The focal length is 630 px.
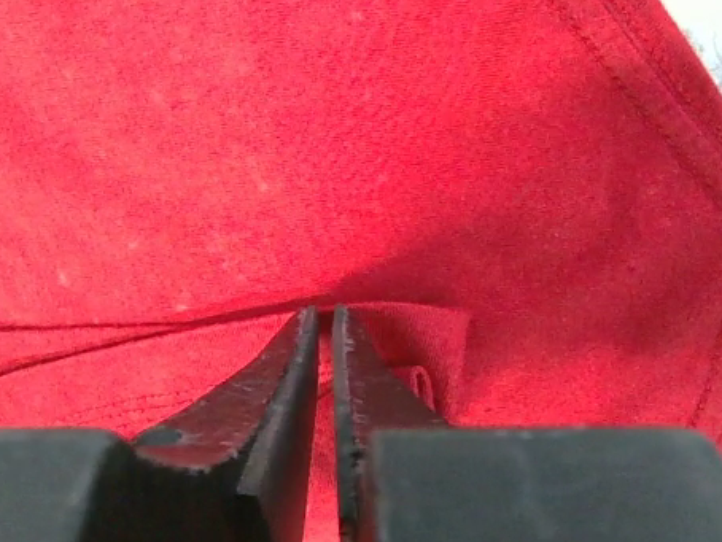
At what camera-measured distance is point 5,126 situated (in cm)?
14.9

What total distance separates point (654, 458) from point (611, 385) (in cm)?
13.8

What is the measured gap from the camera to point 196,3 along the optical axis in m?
0.14

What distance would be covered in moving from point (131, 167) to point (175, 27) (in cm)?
3.5

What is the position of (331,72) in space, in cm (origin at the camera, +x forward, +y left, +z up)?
(14.0, 0.7, 4.5)

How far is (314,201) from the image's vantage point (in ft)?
0.49

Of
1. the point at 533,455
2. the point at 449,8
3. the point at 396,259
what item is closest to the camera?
the point at 533,455

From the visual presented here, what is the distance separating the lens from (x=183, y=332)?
16.0 cm

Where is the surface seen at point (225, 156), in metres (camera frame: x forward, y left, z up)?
(0.148, 0.033, 0.027)

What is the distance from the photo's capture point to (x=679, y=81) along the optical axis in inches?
5.23

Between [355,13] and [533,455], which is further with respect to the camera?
[355,13]

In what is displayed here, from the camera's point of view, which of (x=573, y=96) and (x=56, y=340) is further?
(x=56, y=340)

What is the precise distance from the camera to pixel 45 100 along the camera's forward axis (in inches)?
5.76

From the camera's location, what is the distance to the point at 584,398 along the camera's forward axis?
163 mm

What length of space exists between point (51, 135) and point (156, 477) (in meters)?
0.13

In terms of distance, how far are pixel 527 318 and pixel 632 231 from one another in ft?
0.10

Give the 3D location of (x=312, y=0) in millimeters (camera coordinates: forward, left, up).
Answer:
(135, 11, 59)

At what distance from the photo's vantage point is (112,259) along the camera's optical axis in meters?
0.16

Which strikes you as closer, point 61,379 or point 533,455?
point 533,455

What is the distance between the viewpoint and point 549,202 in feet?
0.48

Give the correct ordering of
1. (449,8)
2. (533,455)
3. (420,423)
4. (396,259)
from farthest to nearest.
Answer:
(396,259), (449,8), (420,423), (533,455)

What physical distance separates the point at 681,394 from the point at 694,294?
28 millimetres

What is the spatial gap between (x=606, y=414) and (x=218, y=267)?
0.11 meters
